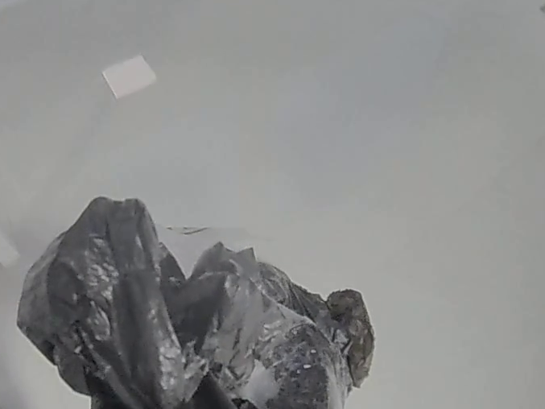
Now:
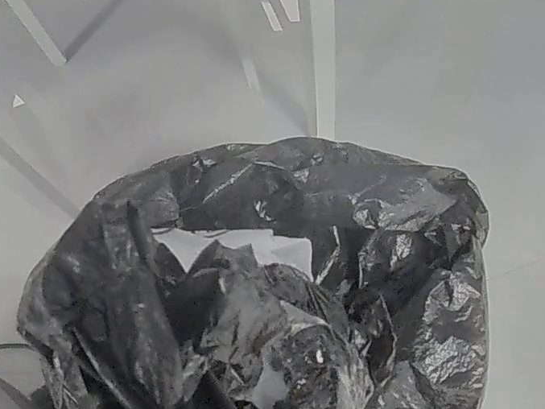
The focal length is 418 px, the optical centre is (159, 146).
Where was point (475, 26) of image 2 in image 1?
[177, 106]
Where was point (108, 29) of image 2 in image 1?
out of view
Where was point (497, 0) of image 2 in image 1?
[207, 73]
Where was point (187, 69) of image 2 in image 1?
out of view
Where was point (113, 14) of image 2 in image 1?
out of view
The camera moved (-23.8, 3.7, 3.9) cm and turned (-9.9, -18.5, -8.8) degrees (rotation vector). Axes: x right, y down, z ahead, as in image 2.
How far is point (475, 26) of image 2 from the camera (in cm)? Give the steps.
Same point in image 1: (177, 106)
Lens distortion: too large to triangulate
Estimated depth ≈ 52.1 cm
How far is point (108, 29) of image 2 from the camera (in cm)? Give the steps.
Same point in image 1: out of view, so can't triangulate
Estimated depth ≈ 77.7 cm
